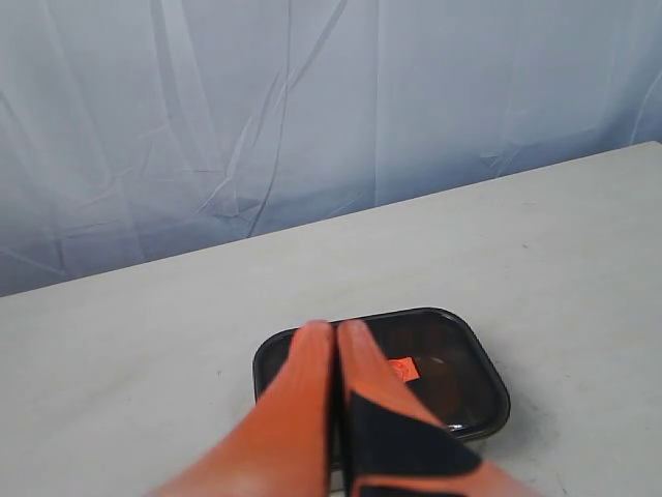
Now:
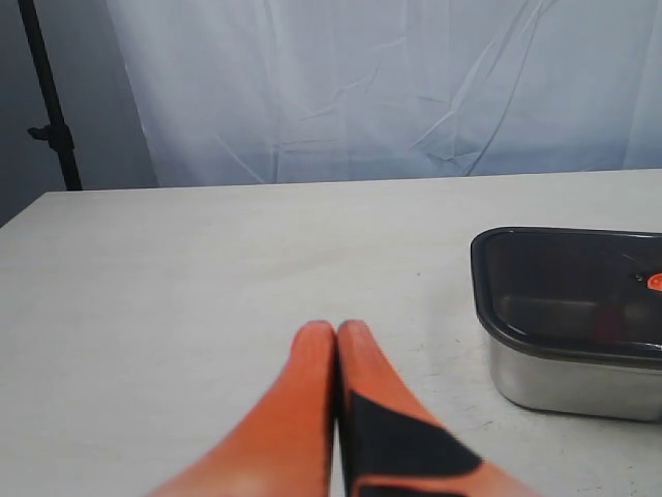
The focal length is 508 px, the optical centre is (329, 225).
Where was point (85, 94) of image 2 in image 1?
out of view
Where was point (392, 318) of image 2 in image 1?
[201, 433]
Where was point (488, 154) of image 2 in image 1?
[268, 206]
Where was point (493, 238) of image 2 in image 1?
[270, 354]
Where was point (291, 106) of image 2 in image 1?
[63, 197]
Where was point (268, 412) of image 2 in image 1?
on the gripper
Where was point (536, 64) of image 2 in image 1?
[292, 132]
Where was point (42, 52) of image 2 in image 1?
out of view
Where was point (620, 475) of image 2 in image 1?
out of view
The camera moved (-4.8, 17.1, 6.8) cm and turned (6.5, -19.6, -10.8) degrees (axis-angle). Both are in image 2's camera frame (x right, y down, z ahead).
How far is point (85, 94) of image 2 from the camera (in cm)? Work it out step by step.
Match in image 1: out of view, so can't triangulate
Depth by eye ≈ 74.5 cm
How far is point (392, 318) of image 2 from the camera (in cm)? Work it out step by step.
Match in image 1: (201, 433)
Lens distortion: small
Corrected for the turn = (201, 433) rotated by (-6.5, 19.6, 10.8) degrees = (332, 482)
Parallax in y = 482 - 318 = 164 px
Pixels from centre = 482 - 225 = 257 px
Depth = (focal length * move down - pixels from centre * move ahead) / parallax = (508 * 17.1 - 257 * 6.8) / 164 = (8686.8 - 1747.6) / 164 = 6939.2 / 164 = 42.3 cm
